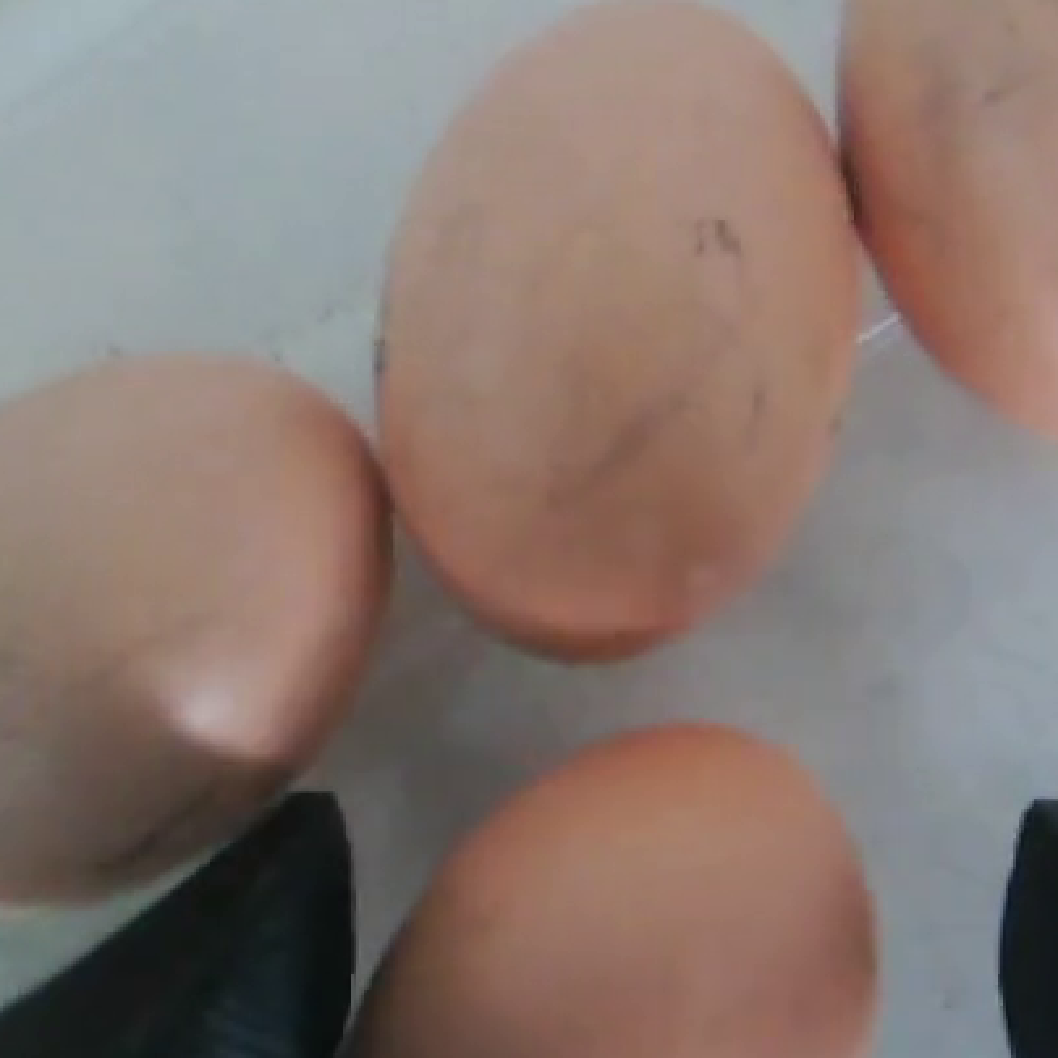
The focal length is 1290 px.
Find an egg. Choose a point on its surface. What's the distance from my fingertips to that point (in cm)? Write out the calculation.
Where the fingertips would meet: pixel (689, 887), depth ~ 12.0 cm
Egg: pixel (127, 585), depth ~ 10.0 cm
Ahead = object depth - fingertip depth = 10.0 - 12.0 = -2.0 cm
Right of the fingertips ~ -4.3 cm
Down from the fingertips ~ -2.9 cm
Straight-line distance = sqrt(ahead**2 + right**2 + down**2) = sqrt((-2.0)**2 + (-4.3)**2 + (-2.9)**2) = 5.6 cm
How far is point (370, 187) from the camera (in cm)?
14.6
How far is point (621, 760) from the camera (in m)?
0.105
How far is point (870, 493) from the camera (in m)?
0.140
